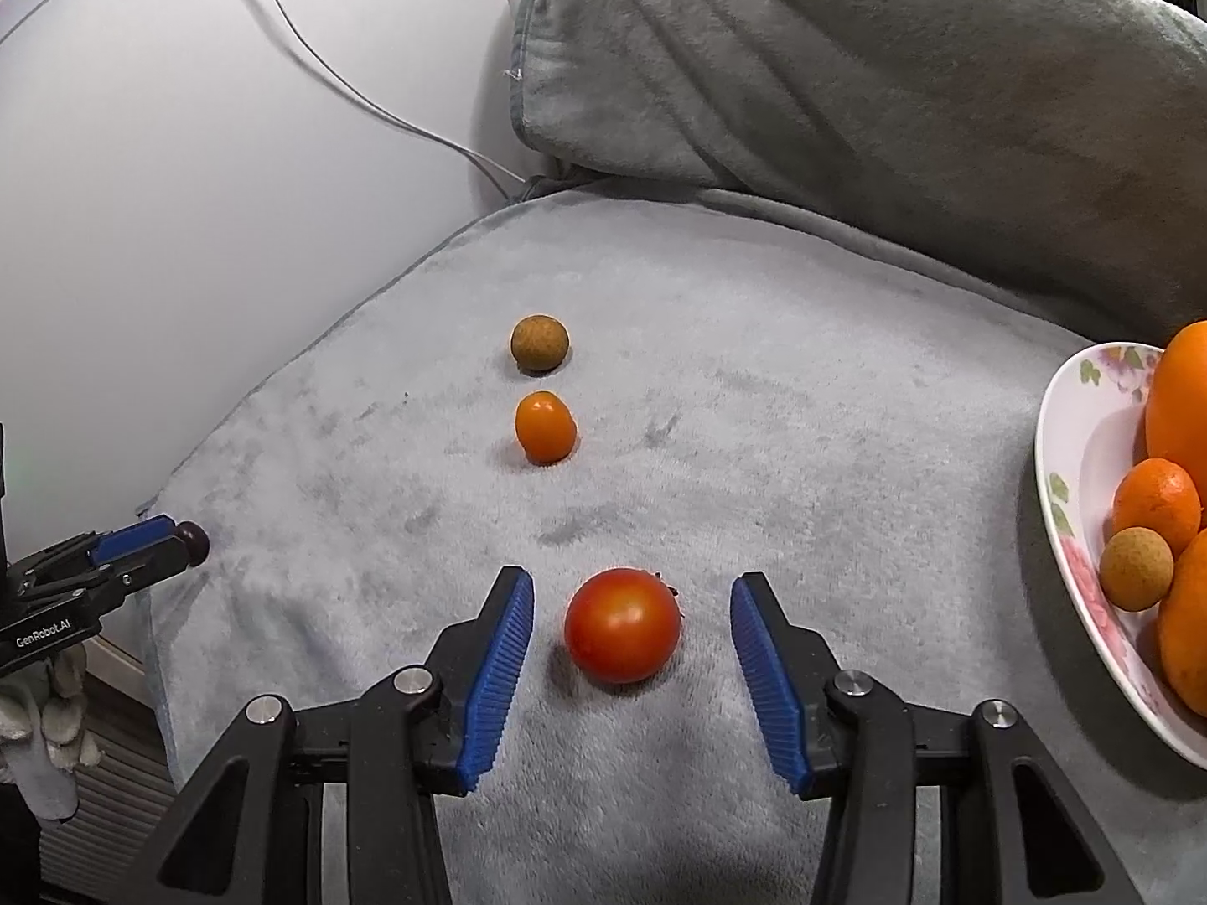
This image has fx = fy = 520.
Question: Of the statements the kumquat is nearer or the red tomato seen at (623, 626) is nearer, regarding closeness to the lens, which one holds?
[A] the red tomato is nearer [B] the kumquat is nearer
Answer: [A]

Question: I want a half-size crop that excludes the part of the glazed bowl seen at (1067, 509). Which half do I discard, left or right?
[A] right [B] left
Answer: [A]

